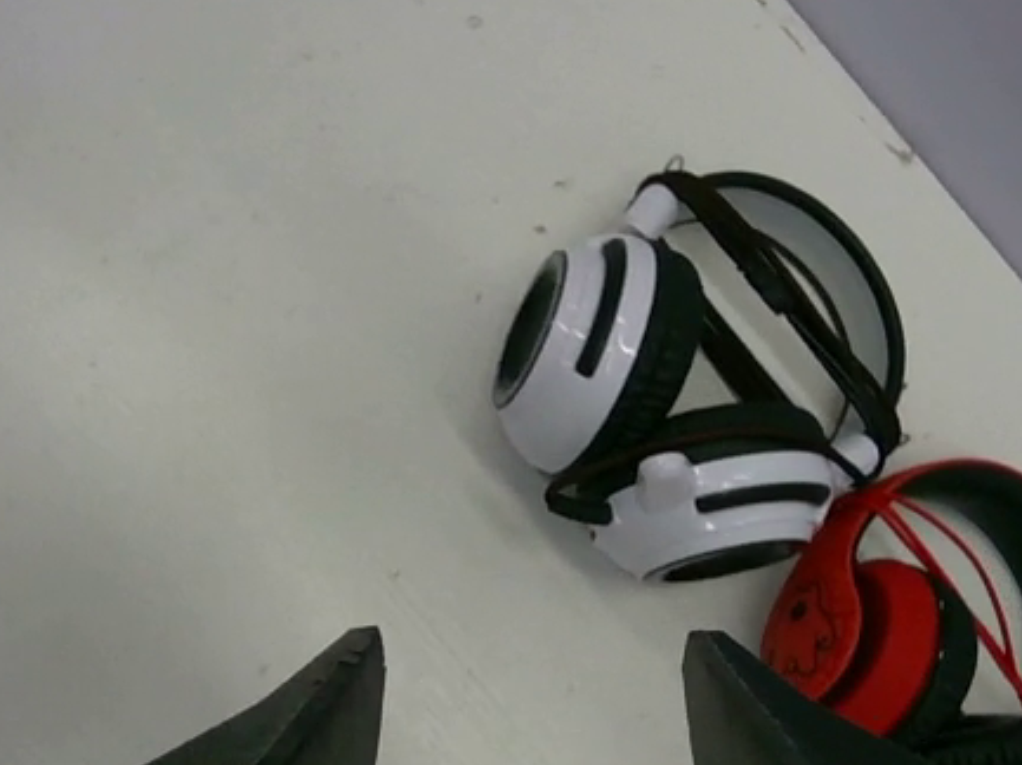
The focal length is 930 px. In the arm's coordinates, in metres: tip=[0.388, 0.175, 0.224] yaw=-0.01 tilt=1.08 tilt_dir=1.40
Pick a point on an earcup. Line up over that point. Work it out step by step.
Earcup: at (671, 334)
Spot straight below the gripper: (367, 679)
Gap right in the picture ≈ 0.091 m
Gap up in the picture ≈ 0.118 m
Picture right, in the arm's axes = (cos(yaw), sin(yaw)) = (cos(-0.01), sin(-0.01)) = (1.000, -0.010)
Picture up, in the arm's axes = (-sin(yaw), cos(yaw)) = (0.010, 1.000)
Move = gap right × picture right + gap up × picture up = 0.091 × (1.000, -0.010) + 0.118 × (0.010, 1.000) = (0.092, 0.117) m
New position = tip + move = (0.388, 0.175) + (0.092, 0.117) = (0.480, 0.292) m
Length of the move = √(0.092² + 0.117²) = 0.149 m
Lined up to begin with (within 0.02 m)? 0.149 ≥ 0.02, so no
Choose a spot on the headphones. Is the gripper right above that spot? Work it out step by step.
Headphones: at (699, 494)
Spot straight below the gripper: (367, 679)
Gap right in the picture ≈ 0.103 m
Gap up in the picture ≈ 0.062 m
Picture right, in the arm's axes = (cos(yaw), sin(yaw)) = (cos(-0.01), sin(-0.01)) = (1.000, -0.010)
Picture up, in the arm's axes = (-sin(yaw), cos(yaw)) = (0.010, 1.000)
Move = gap right × picture right + gap up × picture up = 0.103 × (1.000, -0.010) + 0.062 × (0.010, 1.000) = (0.104, 0.061) m
New position = tip + move = (0.388, 0.175) + (0.104, 0.061) = (0.492, 0.236) m
Length of the move = √(0.104² + 0.061²) = 0.121 m
Lined up (within 0.02 m)? 0.121 ≥ 0.02, so no
